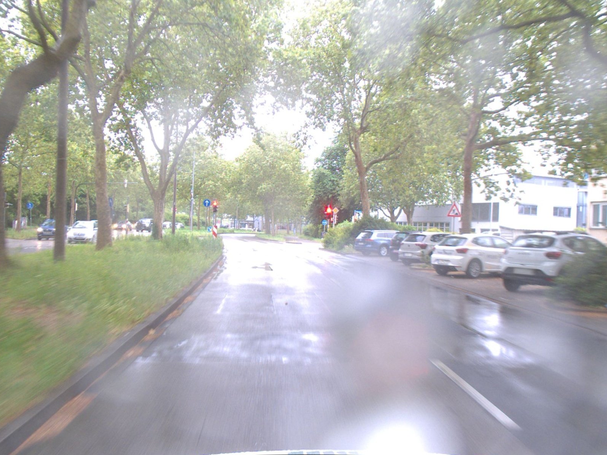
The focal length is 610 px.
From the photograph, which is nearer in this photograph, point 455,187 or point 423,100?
point 423,100

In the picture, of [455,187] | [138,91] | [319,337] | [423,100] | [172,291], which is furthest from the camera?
[455,187]

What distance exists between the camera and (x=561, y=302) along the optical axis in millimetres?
12436

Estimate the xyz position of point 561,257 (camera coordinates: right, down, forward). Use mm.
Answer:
(6323, 703, 15030)

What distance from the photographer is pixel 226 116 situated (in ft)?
141

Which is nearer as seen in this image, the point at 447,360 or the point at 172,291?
the point at 447,360

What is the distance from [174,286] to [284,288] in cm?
317

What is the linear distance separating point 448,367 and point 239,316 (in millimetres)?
4328

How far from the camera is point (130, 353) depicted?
6866 millimetres

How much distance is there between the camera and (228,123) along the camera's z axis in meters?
43.4

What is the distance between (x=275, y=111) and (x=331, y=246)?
38.0 ft

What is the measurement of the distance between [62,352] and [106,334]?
1.32 meters

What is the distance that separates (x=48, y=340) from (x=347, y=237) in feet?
112

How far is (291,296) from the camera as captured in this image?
505 inches

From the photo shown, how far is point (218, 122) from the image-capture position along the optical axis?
43.0 metres

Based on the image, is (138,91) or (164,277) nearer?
(164,277)

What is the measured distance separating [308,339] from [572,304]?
676cm

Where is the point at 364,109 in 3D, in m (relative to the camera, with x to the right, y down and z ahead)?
(3.95, -7.27, 39.45)

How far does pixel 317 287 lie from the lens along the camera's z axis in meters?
14.8

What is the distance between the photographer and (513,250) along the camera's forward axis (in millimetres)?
15930

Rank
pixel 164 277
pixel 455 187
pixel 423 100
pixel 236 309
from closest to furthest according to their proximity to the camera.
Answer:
pixel 236 309 → pixel 164 277 → pixel 423 100 → pixel 455 187

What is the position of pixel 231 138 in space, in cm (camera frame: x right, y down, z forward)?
(-505, -600, 4304)

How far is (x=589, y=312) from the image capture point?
1160 centimetres
